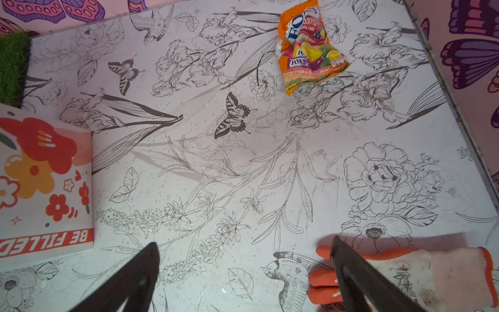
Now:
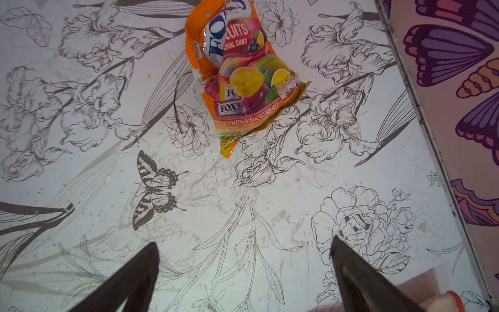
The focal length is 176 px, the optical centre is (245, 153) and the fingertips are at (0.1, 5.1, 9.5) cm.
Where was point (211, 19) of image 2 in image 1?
[294, 17]
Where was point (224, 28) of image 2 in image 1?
[302, 20]
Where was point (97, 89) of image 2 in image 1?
[213, 55]
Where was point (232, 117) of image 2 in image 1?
[298, 67]
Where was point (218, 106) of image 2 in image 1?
[290, 61]
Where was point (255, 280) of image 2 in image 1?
[291, 195]
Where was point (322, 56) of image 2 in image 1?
[366, 52]
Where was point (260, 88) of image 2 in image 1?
[318, 58]
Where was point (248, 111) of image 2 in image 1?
[309, 67]
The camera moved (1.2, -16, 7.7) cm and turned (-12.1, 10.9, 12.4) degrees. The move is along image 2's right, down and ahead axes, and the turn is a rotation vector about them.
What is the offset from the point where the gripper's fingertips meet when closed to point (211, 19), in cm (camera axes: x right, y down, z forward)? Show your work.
In image 1: (294, 17)
Lens distortion: small, but non-square pixels can throw off triangulation
Depth by eye ≈ 18.4 cm
Right of the camera ≈ -3.5 cm
Down from the camera ≈ -13.1 cm
Offset = (right, down, depth) - fingertips = (-3.5, -13.1, 18.4) - (0.1, 5.1, 9.5) = (-3.6, -18.2, 8.9) cm
Between the fingers? no
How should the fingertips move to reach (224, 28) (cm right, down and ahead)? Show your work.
In image 1: (302, 20)
Lens distortion: small, but non-square pixels can throw off triangulation
Depth by eye ≈ 17.9 cm
Right of the camera ≈ -2.1 cm
Down from the camera ≈ -11.8 cm
Offset = (right, down, depth) - fingertips = (-2.1, -11.8, 17.9) - (0.1, 5.1, 9.5) = (-2.2, -16.9, 8.4) cm
Between the fingers? no
